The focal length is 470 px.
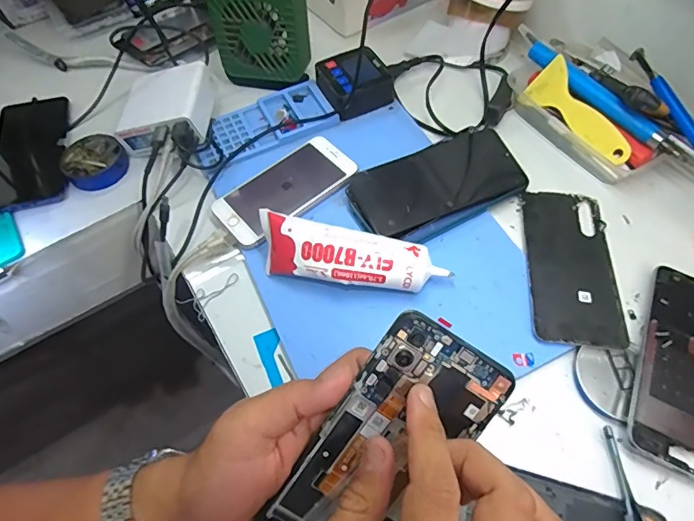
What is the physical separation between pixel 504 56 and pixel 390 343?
1.502ft

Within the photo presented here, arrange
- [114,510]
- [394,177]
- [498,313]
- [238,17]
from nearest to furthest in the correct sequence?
[114,510] < [498,313] < [394,177] < [238,17]

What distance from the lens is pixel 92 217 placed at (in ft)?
1.495

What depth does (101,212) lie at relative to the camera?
45.8 cm

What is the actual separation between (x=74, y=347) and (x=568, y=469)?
4.258 feet

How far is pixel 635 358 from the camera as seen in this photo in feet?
1.178

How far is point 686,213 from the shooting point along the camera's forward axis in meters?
0.435

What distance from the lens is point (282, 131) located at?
1.598ft

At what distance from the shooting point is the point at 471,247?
415 mm

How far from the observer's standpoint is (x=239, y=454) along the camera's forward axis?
0.231 m

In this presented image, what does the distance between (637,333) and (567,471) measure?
124mm

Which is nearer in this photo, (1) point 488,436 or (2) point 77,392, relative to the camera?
(1) point 488,436

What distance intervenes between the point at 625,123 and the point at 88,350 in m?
1.340

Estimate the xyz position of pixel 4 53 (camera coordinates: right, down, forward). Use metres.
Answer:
(-0.445, -0.269, 0.607)

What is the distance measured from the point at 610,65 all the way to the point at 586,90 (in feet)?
0.167

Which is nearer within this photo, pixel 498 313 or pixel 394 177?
pixel 498 313

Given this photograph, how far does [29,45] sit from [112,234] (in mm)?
315

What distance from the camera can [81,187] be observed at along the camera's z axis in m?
0.475

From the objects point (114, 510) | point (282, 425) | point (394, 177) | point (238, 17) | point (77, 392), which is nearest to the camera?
point (282, 425)

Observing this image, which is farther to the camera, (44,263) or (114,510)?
(44,263)

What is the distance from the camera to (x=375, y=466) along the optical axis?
0.231 m

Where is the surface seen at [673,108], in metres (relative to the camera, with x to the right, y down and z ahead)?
(0.297, -0.138, 0.423)

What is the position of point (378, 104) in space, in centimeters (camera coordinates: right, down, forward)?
(3.4, -17.2, 51.1)
